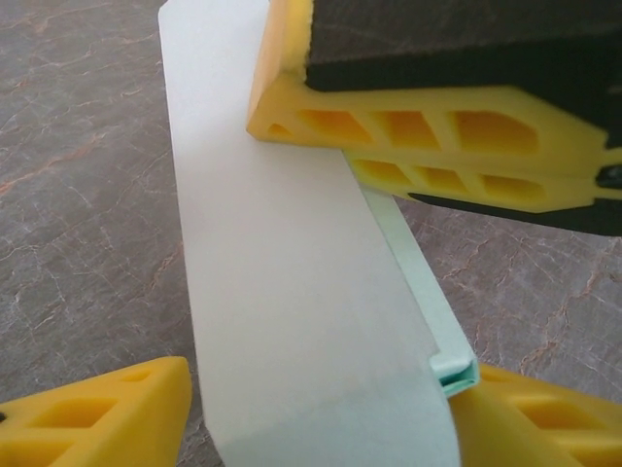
Which has the lower depth value, the surface at (543, 198) or the surface at (119, 304)? Reply in plain English. It looks like the surface at (543, 198) is nearer.
In this picture, how far from the camera is the surface at (59, 90)? Reply in plain English. I'd estimate 0.268m.
I'd like to know the distance between the surface at (126, 391) and the surface at (59, 90). Reply in plain English. It's about 0.274m.
